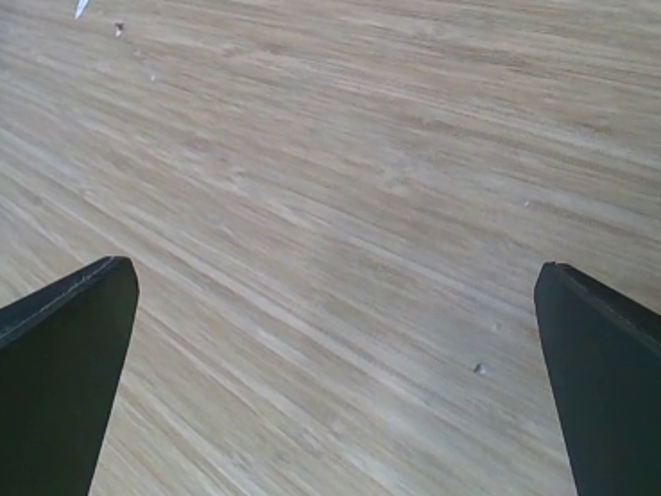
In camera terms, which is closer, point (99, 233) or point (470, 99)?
point (470, 99)

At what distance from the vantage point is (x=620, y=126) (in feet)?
0.584

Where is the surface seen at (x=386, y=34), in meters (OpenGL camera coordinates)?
(0.019, 0.072, -0.232)

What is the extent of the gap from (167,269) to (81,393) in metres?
0.173

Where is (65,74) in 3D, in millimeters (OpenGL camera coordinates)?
(-143, 94, -374)

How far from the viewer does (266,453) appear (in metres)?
0.248

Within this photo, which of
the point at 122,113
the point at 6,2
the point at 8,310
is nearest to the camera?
the point at 8,310

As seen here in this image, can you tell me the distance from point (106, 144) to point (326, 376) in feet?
0.579

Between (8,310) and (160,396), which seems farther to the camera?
(160,396)

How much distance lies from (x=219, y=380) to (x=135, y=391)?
2.12 inches

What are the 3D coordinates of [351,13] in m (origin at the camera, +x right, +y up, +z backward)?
(0.008, 0.083, -0.243)

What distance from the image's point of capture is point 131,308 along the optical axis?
6.14 inches

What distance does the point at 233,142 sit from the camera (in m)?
0.277

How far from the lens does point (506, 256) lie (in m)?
0.196

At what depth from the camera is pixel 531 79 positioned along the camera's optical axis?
19.6 cm

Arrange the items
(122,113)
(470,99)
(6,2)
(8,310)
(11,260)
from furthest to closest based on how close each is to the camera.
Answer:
(6,2), (11,260), (122,113), (470,99), (8,310)

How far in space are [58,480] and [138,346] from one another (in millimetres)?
190

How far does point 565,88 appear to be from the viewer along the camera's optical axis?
0.189m

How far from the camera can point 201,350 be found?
0.907 ft

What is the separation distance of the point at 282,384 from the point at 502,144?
0.112m

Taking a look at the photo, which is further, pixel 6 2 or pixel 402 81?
pixel 6 2

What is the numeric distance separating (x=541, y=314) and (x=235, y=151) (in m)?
0.159

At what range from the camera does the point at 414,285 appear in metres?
0.215
